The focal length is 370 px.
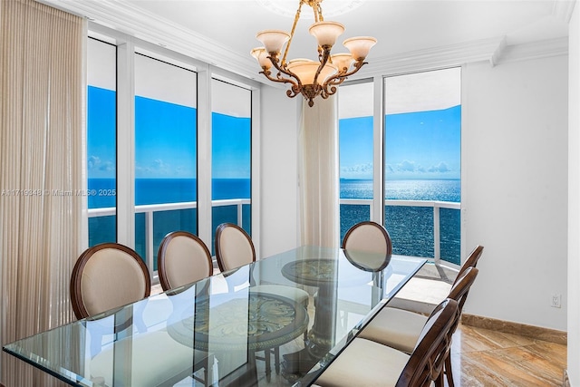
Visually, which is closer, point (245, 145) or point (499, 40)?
point (499, 40)

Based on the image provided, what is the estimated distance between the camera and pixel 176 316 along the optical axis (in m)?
1.67

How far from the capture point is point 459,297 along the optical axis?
54.6 inches

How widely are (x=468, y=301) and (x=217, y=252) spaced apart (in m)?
2.43

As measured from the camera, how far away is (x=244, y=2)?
8.21 ft

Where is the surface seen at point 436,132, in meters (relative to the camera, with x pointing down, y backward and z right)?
(-0.77, -4.63, 1.86)

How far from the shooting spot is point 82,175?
2.49 metres

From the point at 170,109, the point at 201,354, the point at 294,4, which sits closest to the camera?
the point at 201,354

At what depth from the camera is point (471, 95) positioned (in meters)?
3.47

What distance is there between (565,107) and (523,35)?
703mm

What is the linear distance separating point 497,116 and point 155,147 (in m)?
3.62

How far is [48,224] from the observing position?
2.31 m

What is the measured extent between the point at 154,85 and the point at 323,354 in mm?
3617

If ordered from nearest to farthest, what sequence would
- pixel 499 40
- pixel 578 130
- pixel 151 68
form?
pixel 578 130 < pixel 499 40 < pixel 151 68

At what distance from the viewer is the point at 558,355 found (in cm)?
289

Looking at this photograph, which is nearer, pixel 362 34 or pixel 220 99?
pixel 362 34

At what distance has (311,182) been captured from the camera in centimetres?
427

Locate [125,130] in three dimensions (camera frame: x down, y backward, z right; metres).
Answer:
(-0.51, -2.94, -1.33)

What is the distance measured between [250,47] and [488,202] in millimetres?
2668

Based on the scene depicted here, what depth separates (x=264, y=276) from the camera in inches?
93.0

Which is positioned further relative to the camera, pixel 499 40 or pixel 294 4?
pixel 499 40

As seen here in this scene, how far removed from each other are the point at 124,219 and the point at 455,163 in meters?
3.35

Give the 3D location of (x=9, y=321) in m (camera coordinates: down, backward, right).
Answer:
(0.75, -2.15, -1.65)
